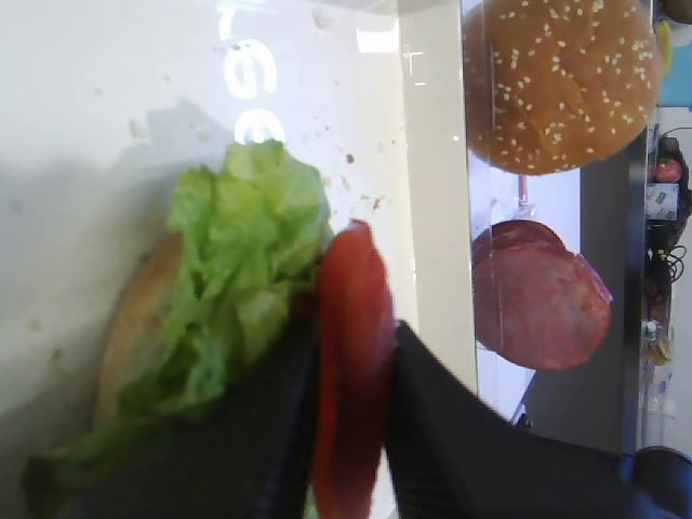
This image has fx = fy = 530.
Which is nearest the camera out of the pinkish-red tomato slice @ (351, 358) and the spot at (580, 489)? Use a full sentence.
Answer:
Of the pinkish-red tomato slice @ (351, 358) and the spot at (580, 489), the lower depth value goes to the spot at (580, 489).
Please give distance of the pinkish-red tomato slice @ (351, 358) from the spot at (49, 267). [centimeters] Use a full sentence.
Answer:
Between the pinkish-red tomato slice @ (351, 358) and the spot at (49, 267), the distance is 6.0 cm.
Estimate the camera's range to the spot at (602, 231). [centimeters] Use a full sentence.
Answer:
The spot at (602, 231) sits 119.9 cm from the camera.
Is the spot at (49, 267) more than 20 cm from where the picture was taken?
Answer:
Nope.
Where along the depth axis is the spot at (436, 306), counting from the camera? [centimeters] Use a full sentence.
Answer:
From the viewpoint of this photo, the spot at (436, 306) is 24.3 cm away.
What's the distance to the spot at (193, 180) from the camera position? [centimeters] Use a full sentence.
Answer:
In camera coordinates, the spot at (193, 180) has a depth of 10.9 cm.
